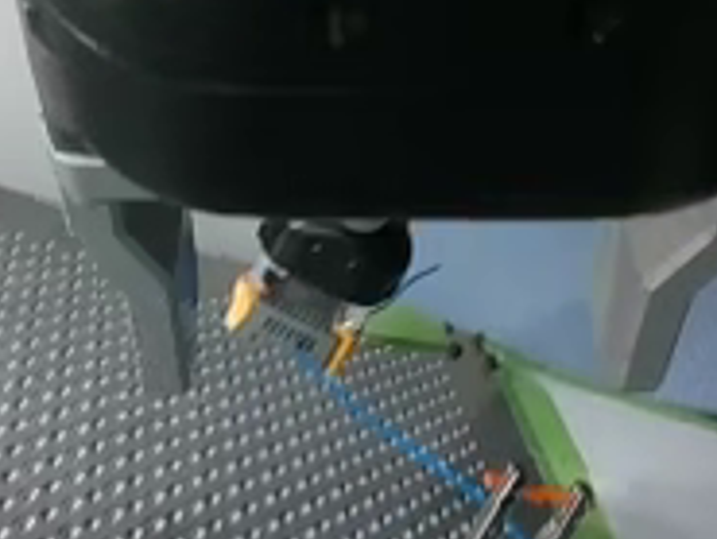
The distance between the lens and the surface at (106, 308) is 703 mm.
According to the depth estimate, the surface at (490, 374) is 852 mm from the camera.
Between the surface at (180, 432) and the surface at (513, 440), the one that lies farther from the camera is the surface at (513, 440).
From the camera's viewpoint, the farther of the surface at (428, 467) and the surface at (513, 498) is the surface at (428, 467).
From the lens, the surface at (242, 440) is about 641 mm away.
